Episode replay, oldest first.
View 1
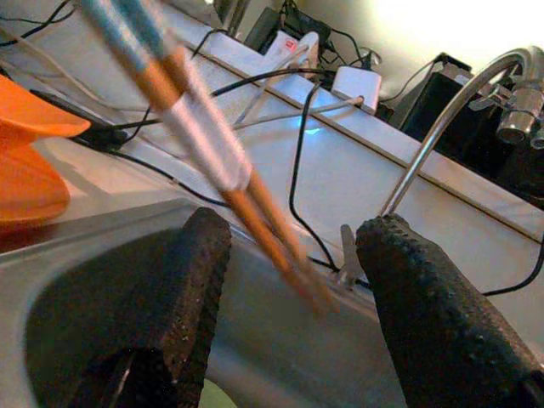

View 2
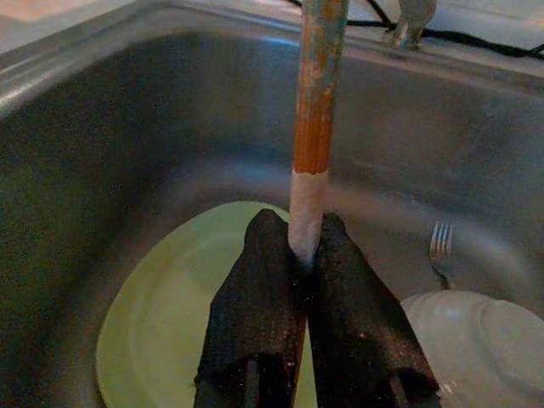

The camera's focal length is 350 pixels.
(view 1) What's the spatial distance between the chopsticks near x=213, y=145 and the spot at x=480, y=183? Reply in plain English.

Approximately 20.3 in.

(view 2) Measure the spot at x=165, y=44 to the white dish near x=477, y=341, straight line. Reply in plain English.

Close to 13.8 in.

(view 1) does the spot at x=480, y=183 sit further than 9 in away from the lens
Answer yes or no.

yes

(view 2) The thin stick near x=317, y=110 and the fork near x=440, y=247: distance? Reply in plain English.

Roughly 14.9 in.

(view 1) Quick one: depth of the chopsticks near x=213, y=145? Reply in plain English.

It's roughly 3.6 in from the lens.

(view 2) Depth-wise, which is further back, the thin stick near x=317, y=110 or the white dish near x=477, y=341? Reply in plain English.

Farther: the white dish

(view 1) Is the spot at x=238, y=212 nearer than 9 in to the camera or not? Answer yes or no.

yes

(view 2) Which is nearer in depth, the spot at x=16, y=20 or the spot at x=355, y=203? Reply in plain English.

The spot at x=16, y=20 is closest.

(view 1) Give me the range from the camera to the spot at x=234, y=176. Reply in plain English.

Roughly 4.0 in.

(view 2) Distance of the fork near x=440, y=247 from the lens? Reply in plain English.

I'd say 15.4 in.

